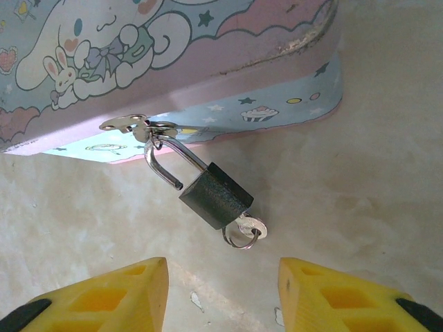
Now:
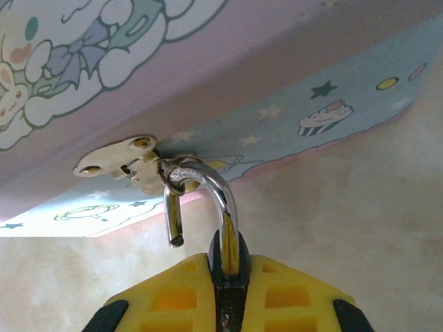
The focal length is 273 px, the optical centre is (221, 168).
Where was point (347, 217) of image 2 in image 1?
[294, 175]
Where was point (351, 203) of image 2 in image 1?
[299, 166]
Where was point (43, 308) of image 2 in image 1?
[83, 211]
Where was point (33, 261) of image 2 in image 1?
[75, 178]
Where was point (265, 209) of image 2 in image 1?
[241, 162]
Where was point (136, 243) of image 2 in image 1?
[150, 175]
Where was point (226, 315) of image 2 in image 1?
on the gripper
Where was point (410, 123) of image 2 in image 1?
[352, 115]
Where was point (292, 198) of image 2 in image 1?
[261, 157]
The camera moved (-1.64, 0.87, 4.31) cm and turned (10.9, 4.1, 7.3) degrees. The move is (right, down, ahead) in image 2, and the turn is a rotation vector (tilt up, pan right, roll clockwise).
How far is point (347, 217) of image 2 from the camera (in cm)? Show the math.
In image 1: (294, 175)
Lens distortion: small
With the camera's turn undone = (294, 175) rotated by (-10.9, -4.1, -7.3) degrees = (278, 219)
Parallax in x = 278 - 347 = -69 px
Pixels from centre = 278 - 221 = 57 px
Depth = (focal length × move right - pixels from centre × move ahead) / parallax = (273 × (-1.64) - 57 × 4.31) / (-69) = (-447.72 - 245.67) / (-69) = -693.39 / (-69) = 10.0 cm
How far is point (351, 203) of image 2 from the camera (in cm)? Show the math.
In image 1: (299, 166)
Lens distortion: small
With the camera's turn undone = (299, 166) rotated by (-10.9, -4.1, -7.3) degrees = (282, 209)
Parallax in x = 282 - 351 = -69 px
Pixels from centre = 282 - 221 = 61 px
Depth = (focal length × move right - pixels from centre × move ahead) / parallax = (273 × (-1.64) - 61 × 4.31) / (-69) = (-447.72 - 262.91) / (-69) = -710.63 / (-69) = 10.3 cm
